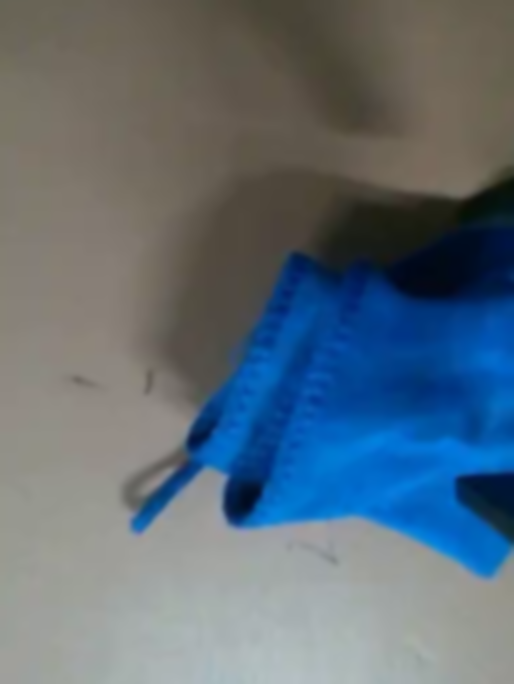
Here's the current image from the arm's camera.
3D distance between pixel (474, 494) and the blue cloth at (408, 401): 3 centimeters
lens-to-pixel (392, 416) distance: 14 centimeters
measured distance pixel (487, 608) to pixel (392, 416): 12 centimeters
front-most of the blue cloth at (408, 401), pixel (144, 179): The blue cloth at (408, 401)
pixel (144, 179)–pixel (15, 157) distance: 4 centimeters
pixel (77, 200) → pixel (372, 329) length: 9 centimeters
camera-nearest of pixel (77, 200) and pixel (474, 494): Pixel (474, 494)
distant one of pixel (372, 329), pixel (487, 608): Pixel (487, 608)
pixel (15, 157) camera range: 15 centimeters
